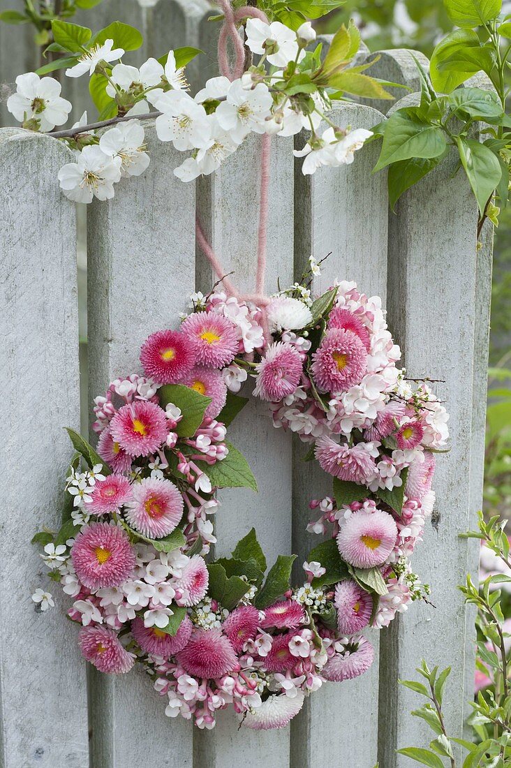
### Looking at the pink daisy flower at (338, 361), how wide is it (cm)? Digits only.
4.5

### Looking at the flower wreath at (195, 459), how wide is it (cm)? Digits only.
27.4

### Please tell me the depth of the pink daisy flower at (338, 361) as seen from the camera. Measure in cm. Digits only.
83.8

